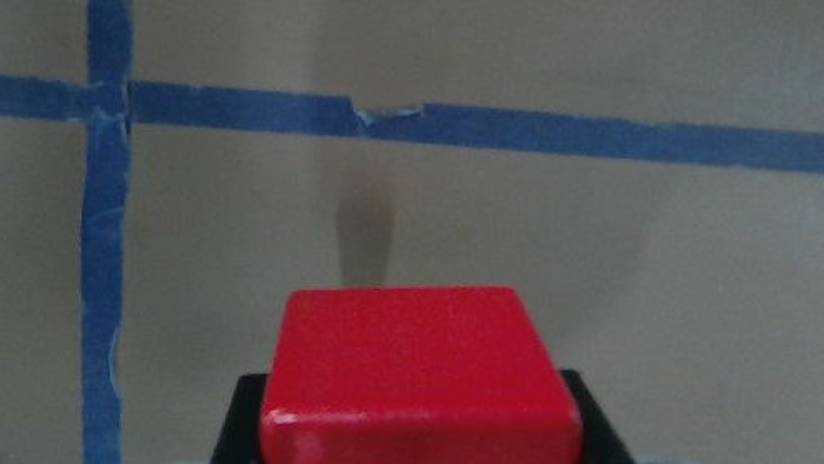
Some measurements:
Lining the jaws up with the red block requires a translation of 0.0 in to the right and 0.6 in up.
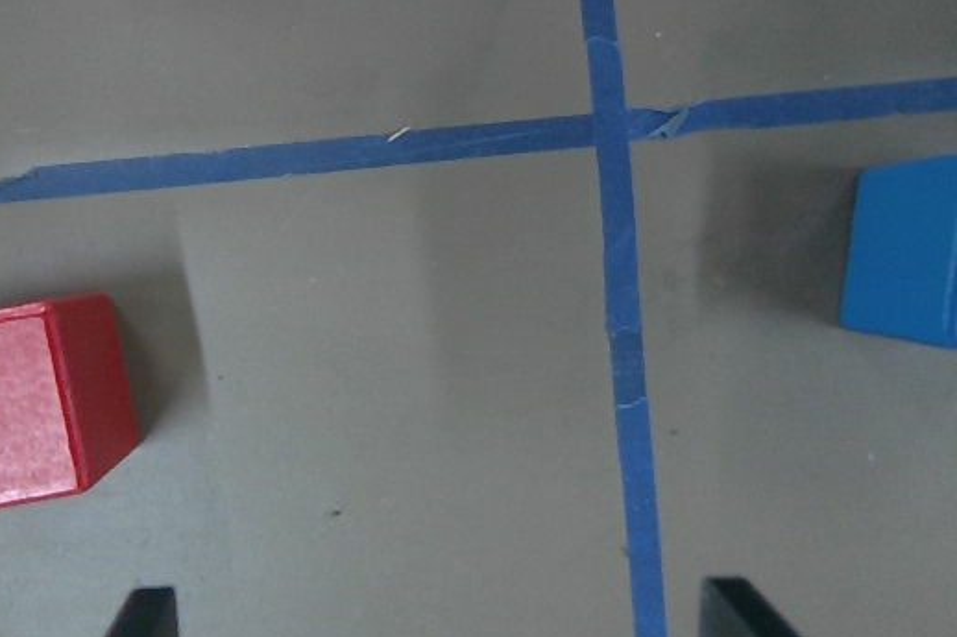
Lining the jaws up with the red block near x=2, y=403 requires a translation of 4.0 in to the left and 0.9 in up.
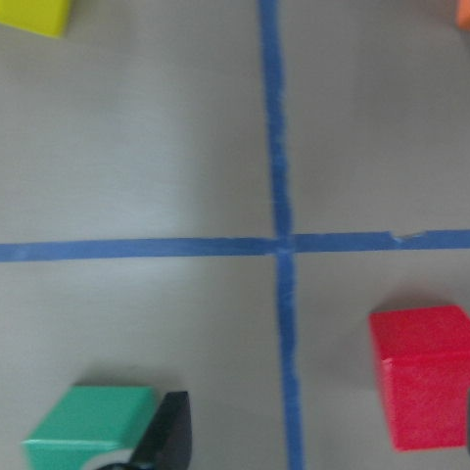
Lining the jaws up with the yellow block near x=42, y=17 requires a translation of 4.6 in to the left and 5.8 in up.
